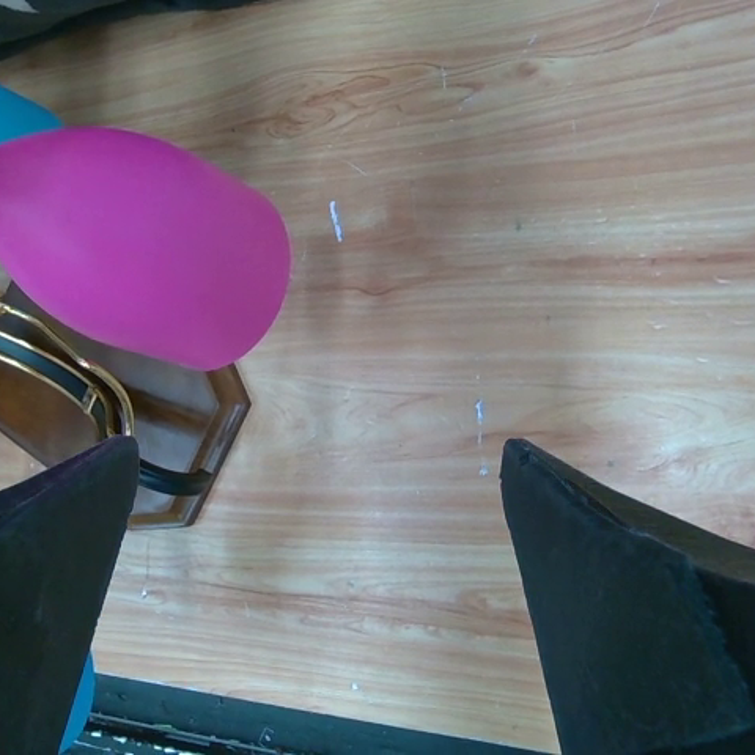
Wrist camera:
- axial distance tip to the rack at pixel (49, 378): 18.0 cm.
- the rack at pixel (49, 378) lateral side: Left.
